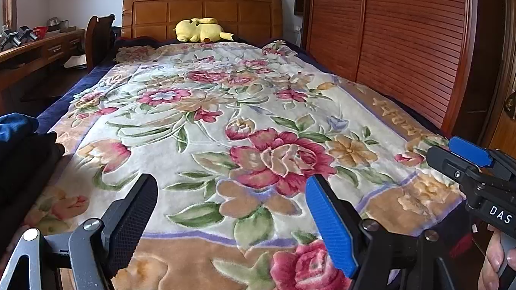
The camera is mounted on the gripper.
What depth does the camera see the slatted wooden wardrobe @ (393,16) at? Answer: 80.4 cm
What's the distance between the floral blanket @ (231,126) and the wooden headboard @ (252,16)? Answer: 148.4 cm
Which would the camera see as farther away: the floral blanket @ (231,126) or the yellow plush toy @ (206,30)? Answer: The yellow plush toy
